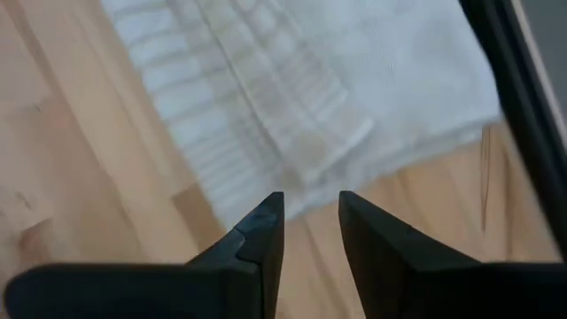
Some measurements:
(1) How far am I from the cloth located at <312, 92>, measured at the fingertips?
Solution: Distance is 14.2 centimeters.
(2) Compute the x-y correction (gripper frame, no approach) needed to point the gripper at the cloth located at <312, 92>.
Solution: It's 1.3 centimeters to the right and 2.4 centimeters up.
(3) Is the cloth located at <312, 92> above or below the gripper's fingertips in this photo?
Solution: The cloth located at <312, 92> appears above the gripper's fingertips in the photo.
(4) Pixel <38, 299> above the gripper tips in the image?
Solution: No.
